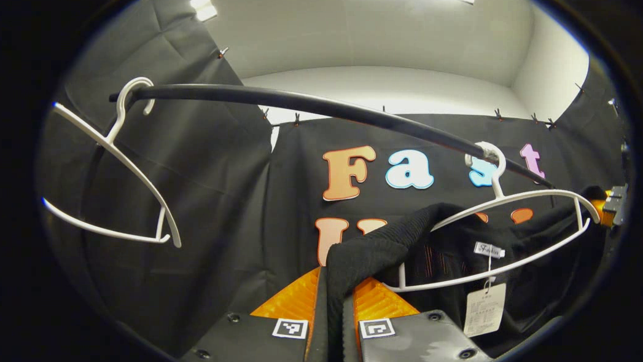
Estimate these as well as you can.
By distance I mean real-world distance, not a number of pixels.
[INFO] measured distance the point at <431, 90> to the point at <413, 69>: 422 millimeters
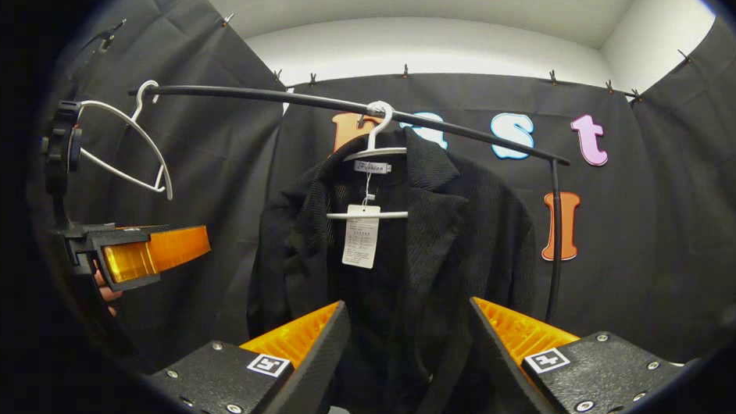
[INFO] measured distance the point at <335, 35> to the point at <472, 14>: 1377 millimeters
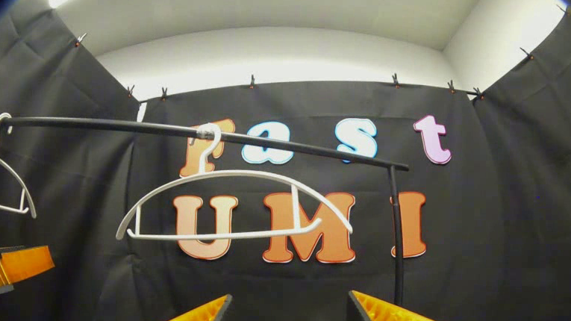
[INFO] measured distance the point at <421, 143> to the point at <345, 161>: 401 millimeters
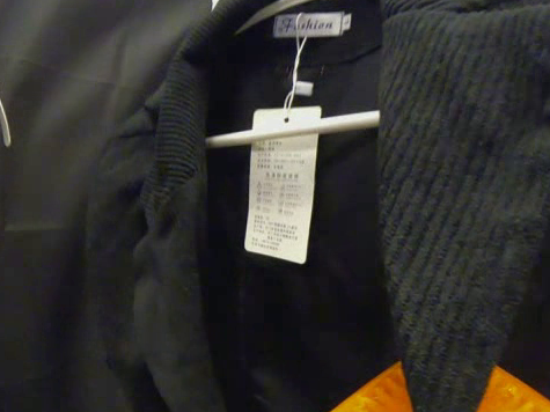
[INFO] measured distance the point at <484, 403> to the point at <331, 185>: 139 millimeters
